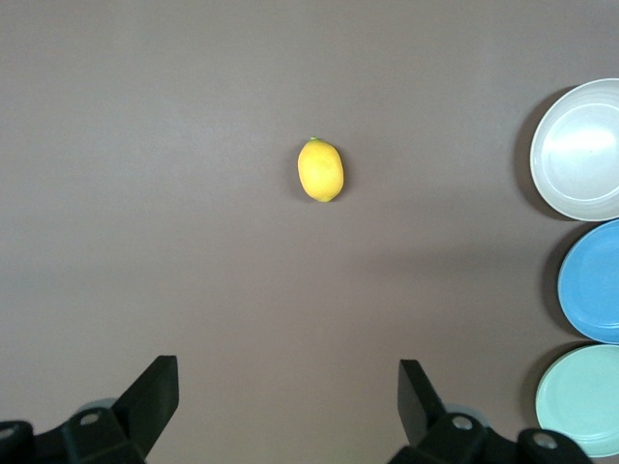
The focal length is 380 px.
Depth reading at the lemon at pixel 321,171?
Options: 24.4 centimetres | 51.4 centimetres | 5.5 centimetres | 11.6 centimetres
51.4 centimetres
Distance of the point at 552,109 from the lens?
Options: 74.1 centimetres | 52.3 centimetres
52.3 centimetres
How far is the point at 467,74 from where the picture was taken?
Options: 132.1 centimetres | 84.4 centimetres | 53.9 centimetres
53.9 centimetres
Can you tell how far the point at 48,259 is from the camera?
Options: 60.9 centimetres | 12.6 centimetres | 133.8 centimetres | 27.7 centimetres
60.9 centimetres
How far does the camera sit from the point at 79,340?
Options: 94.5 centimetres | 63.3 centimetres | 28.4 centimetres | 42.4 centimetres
63.3 centimetres
